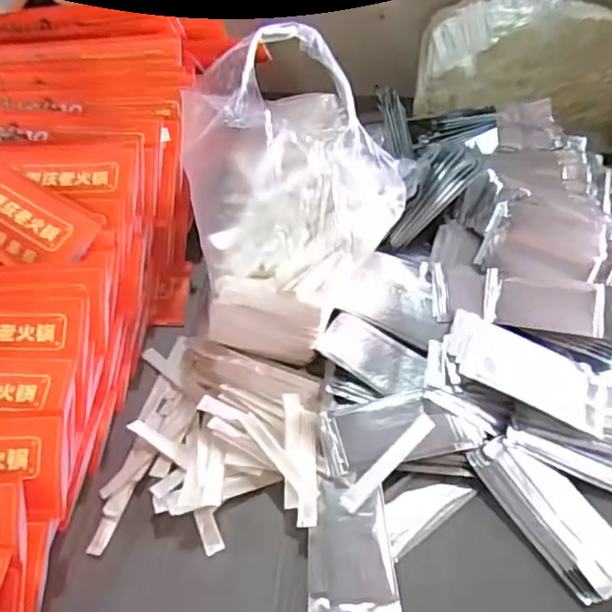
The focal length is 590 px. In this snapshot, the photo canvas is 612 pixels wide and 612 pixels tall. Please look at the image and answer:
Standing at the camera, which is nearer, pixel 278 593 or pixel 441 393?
pixel 278 593

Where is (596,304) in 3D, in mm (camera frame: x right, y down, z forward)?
(259, -1, 527)

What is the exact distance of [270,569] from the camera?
0.417m

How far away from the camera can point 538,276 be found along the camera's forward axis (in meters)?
0.527

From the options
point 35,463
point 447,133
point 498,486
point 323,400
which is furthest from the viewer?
point 447,133

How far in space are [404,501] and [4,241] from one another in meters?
0.381

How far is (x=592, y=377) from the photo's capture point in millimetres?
496

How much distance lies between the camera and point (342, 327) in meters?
0.517

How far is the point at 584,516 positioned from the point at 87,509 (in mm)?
369

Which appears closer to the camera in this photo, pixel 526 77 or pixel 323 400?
pixel 323 400

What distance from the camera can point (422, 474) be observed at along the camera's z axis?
460mm

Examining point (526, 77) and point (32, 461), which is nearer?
point (32, 461)

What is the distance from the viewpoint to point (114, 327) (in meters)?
0.491

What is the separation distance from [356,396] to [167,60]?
371mm

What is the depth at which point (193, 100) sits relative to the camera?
0.446 m

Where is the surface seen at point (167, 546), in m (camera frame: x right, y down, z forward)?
(-0.100, 0.174, 0.427)

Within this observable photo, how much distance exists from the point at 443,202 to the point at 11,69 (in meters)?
0.439

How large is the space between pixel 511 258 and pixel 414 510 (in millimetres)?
236

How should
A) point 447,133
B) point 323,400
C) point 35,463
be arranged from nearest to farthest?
point 35,463 → point 323,400 → point 447,133

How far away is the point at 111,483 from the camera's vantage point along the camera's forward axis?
0.461m

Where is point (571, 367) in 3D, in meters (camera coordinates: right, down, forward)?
(0.222, 0.052, 0.495)

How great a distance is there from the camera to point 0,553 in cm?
37.8

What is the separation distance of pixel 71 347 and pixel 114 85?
276 millimetres
